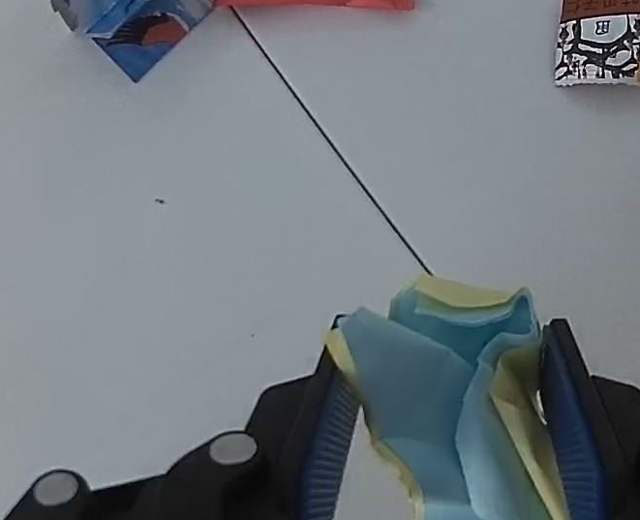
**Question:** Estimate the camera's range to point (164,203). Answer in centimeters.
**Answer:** ~21.5cm

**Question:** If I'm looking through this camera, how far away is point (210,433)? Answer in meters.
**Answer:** ~0.188m

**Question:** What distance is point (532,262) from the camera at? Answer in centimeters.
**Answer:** ~19.3cm

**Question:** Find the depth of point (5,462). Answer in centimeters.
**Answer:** ~19.1cm

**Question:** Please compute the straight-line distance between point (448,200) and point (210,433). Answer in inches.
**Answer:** ~4.5in

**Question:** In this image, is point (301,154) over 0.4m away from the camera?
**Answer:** No

